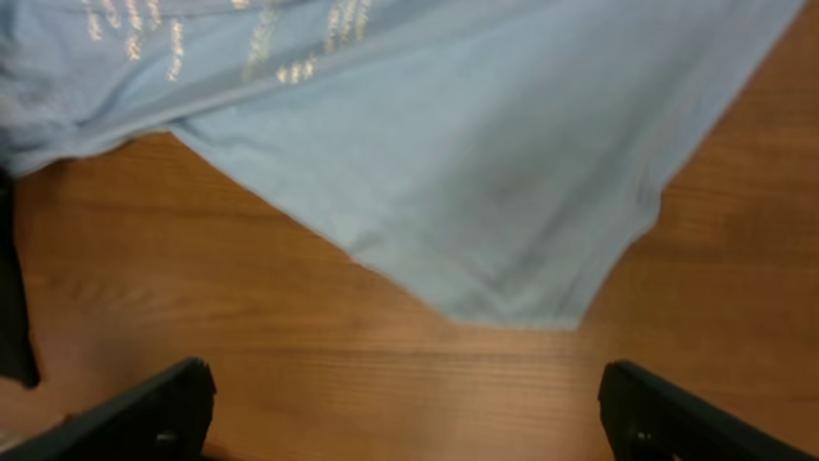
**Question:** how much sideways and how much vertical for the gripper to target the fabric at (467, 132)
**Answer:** Right by 39 mm, up by 15 mm

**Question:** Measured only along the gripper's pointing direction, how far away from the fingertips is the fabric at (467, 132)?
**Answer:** 202 mm

